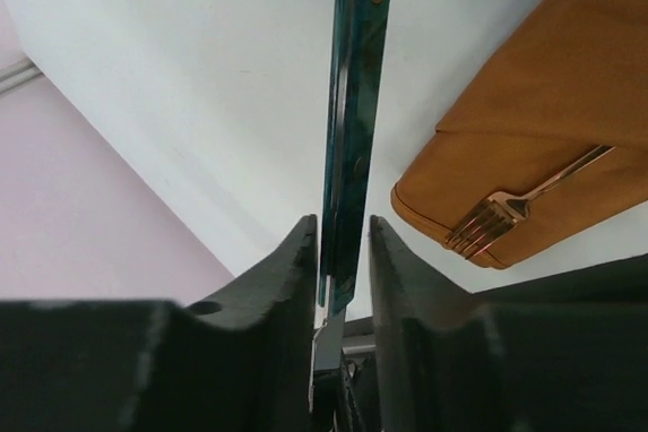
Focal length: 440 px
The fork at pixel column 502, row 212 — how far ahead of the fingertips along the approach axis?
6.2 centimeters.
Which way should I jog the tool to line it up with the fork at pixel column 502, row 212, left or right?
Right.
